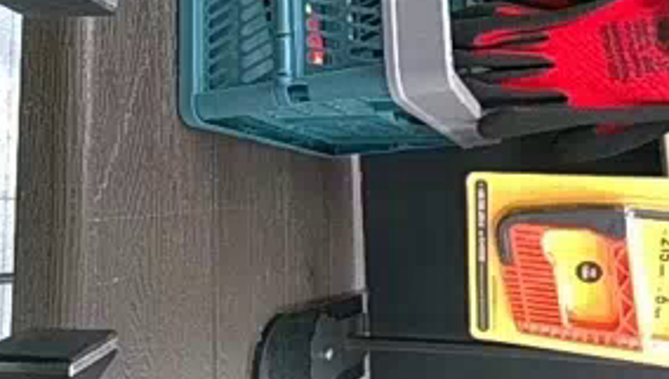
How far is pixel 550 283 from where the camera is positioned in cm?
32.5

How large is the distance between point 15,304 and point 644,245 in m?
0.330

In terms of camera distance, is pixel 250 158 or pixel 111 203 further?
pixel 250 158

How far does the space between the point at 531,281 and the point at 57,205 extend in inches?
10.79

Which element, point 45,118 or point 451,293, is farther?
point 451,293

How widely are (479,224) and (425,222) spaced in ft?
0.586

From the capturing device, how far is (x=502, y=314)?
0.347 meters

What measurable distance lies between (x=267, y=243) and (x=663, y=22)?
293 mm

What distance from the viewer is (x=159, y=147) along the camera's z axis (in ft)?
0.919

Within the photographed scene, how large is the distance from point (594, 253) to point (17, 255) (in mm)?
307

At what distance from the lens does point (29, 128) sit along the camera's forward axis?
0.761 feet

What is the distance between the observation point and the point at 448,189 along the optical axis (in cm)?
50.5

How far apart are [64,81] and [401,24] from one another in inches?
6.09

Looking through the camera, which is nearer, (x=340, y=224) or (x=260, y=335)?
(x=260, y=335)

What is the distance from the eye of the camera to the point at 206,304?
0.310 m

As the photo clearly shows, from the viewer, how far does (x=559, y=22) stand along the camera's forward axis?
0.989ft

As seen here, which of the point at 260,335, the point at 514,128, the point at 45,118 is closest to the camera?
the point at 45,118

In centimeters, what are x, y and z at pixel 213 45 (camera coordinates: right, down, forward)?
(-6.9, -8.2, 29.1)

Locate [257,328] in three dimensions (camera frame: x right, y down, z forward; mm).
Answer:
(-53, 96, 360)

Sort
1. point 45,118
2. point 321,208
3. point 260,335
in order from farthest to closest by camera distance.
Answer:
point 321,208
point 260,335
point 45,118

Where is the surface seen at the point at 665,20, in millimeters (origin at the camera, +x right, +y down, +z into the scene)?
(197, -101, 293)

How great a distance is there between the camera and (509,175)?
321 mm

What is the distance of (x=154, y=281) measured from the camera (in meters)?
0.273
